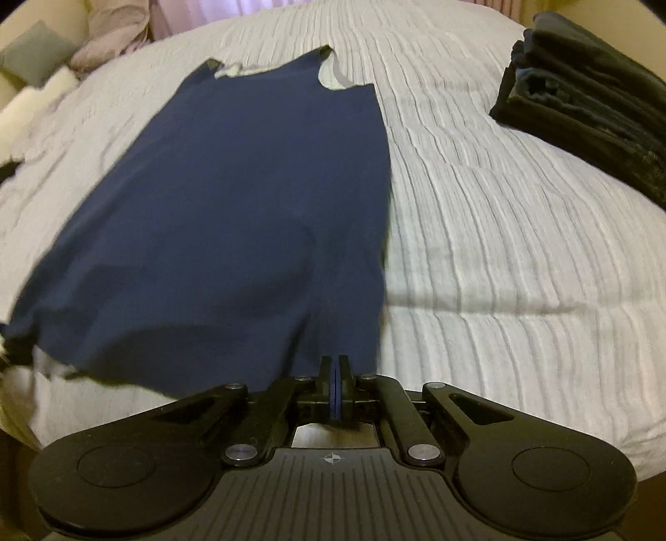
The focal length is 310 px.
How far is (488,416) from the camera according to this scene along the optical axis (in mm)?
71

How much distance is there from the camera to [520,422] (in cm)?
6.1

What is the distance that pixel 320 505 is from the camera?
42 mm

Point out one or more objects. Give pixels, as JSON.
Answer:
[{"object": "white ribbed bedspread", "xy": [500, 250]}]

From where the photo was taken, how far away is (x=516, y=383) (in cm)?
18.7

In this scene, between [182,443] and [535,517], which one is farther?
[182,443]

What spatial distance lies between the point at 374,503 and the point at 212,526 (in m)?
0.027

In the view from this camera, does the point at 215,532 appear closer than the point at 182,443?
Yes

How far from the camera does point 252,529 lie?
0.118 ft

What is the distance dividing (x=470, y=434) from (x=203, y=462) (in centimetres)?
5.7

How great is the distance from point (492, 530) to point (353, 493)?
0.025 m

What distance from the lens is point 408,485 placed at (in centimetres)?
4.6

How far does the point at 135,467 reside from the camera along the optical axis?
44 millimetres

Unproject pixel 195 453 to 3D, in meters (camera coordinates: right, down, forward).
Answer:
(-0.029, 0.035, 0.053)

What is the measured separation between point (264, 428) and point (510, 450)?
56 mm

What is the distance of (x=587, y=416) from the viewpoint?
163 mm

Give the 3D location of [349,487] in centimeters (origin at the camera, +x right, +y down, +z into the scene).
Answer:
(0.2, 3.5, 4.7)
